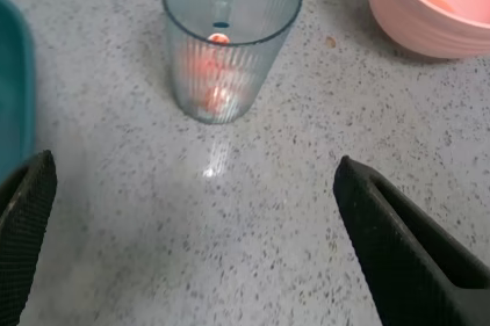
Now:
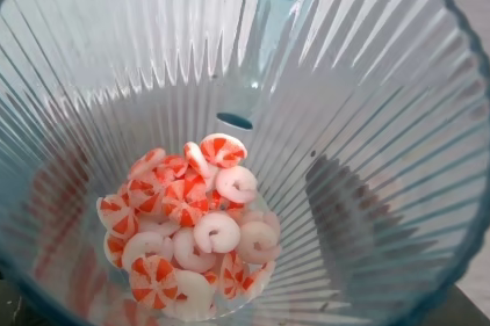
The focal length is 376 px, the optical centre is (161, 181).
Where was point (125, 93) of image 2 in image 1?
out of view
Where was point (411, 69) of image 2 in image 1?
out of view
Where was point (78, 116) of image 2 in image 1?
out of view
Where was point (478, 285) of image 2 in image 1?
[291, 91]
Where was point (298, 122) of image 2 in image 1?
out of view
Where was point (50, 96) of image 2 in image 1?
out of view
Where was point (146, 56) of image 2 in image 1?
out of view
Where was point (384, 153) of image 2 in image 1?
out of view
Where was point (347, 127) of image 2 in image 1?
out of view
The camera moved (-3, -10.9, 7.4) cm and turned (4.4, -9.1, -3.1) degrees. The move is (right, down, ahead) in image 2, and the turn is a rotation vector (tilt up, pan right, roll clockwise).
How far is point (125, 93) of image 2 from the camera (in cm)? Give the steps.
In image 1: out of view, so can't triangulate
Estimated depth ≈ 13.5 cm
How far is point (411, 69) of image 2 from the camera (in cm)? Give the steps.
In image 1: out of view, so can't triangulate
Estimated depth ≈ 9.9 cm
